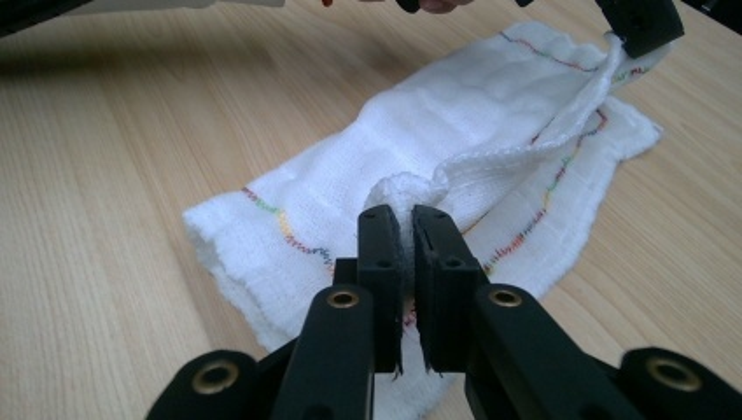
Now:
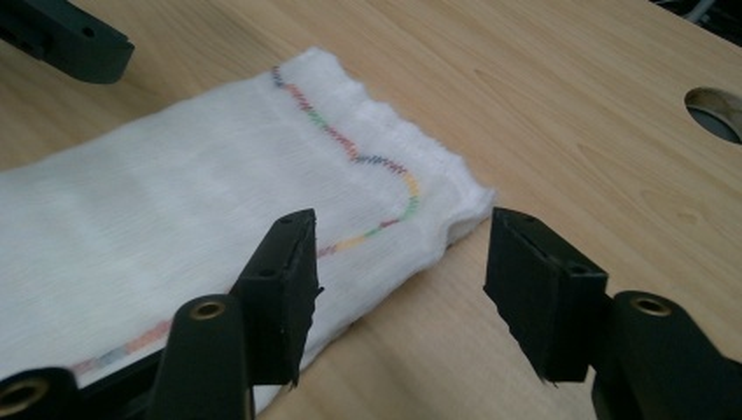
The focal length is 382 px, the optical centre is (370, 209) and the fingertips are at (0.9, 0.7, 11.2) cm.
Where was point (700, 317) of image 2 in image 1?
out of view
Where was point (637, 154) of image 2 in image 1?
[728, 137]
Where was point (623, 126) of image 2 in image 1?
[717, 117]
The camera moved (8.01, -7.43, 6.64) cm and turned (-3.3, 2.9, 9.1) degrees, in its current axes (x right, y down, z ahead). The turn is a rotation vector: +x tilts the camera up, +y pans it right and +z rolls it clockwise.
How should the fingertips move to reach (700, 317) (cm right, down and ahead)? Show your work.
Same point in image 1: out of view, so can't triangulate
Depth: about 16.3 cm
Right of the camera: about 14.3 cm
Down from the camera: about 4.7 cm
From the fingertips = (right, down, depth) - fingertips = (14.3, 4.7, 16.3) - (0.9, 0.7, 11.2) = (13.4, 4.0, 5.1) cm
Between the fingers? no
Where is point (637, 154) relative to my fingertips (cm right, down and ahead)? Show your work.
Same point in image 1: (728, 137)
Lens distortion: small
Corrected for the turn = (728, 137) rotated by (3.3, -2.9, -9.1) degrees = (682, 65)
Parallax in y = 65 - 154 = -89 px
Pixels from centre = 65 - 209 = -144 px
Depth = (focal length * move down - pixels from centre * move ahead) / parallax = (382 * (-7.43) - (-144) * 6.64) / (-89) = (-2838.26 - (-956.16)) / (-89) = -1882.1 / (-89) = 21.1 cm
Right of the camera: about 14.9 cm
Down from the camera: about -3.1 cm
From the fingertips = (right, down, depth) - fingertips = (14.9, -3.1, 21.1) - (0.9, 0.7, 11.2) = (14.0, -3.8, 9.9) cm
Between the fingers? no
